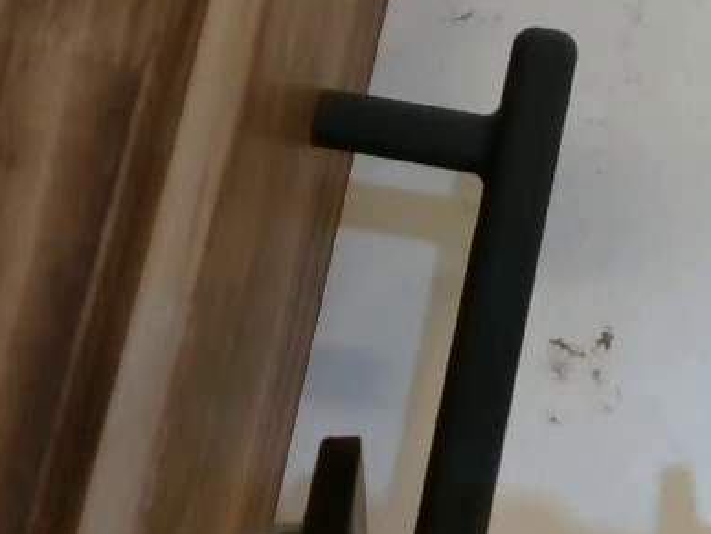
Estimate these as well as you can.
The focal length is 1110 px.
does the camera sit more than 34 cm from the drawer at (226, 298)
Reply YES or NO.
NO

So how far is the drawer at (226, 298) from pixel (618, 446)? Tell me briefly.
Estimated: 13.3 cm.

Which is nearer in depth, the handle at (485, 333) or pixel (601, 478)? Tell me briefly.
The handle at (485, 333), I think.

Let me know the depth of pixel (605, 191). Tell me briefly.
Its depth is about 31.0 cm.

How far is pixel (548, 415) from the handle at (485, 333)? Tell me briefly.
7.7 cm or so.

